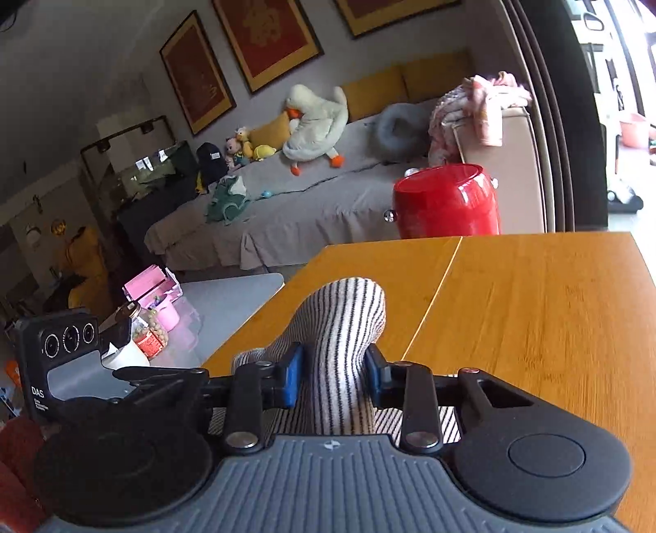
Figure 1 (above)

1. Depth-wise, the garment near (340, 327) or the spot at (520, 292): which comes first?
garment near (340, 327)
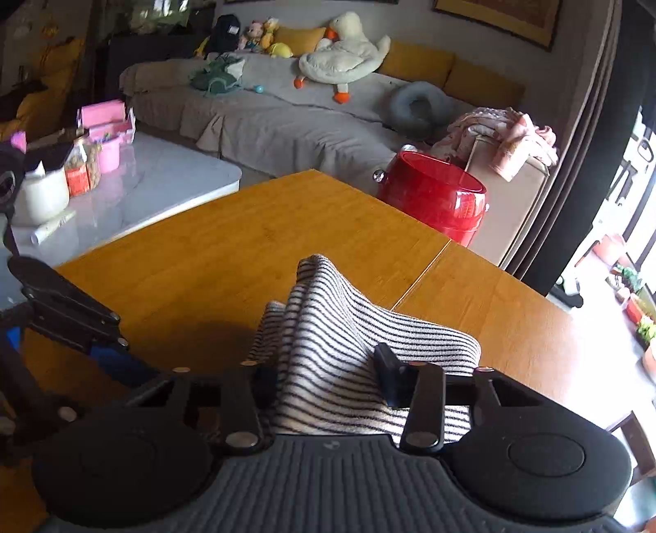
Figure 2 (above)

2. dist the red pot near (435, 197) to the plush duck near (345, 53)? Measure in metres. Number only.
1.4
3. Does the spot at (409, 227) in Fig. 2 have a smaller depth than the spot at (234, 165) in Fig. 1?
Yes
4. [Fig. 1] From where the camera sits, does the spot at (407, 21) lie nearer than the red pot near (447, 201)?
No
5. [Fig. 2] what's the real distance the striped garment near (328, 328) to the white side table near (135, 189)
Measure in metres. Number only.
0.7
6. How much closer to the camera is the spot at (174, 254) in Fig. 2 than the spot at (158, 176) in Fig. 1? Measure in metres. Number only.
2.3
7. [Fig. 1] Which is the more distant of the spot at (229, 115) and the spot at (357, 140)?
spot at (229, 115)
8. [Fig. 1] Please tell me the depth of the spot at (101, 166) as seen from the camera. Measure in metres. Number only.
2.2
